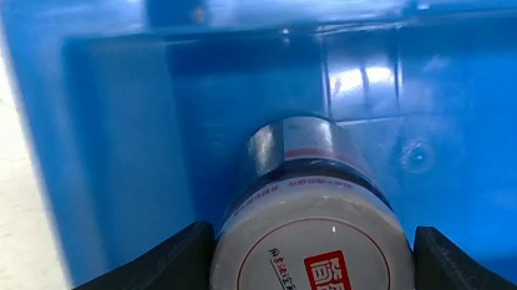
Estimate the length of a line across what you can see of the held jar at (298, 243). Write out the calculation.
Physical size ≈ 5.2 cm
Edges: (217, 243), (407, 243)
Apparent size = 407 - 217 = 190 px
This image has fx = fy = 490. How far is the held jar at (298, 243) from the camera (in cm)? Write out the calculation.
Depth = focal length * physical size / apparent size = 490 * 5.2 / 190 = 13.4 cm
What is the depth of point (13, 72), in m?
0.101
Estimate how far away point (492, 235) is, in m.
0.257
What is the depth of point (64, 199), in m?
0.110
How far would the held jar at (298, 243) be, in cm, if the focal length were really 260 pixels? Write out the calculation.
Depth = focal length * physical size / apparent size = 260 * 5.2 / 190 = 7.1 cm
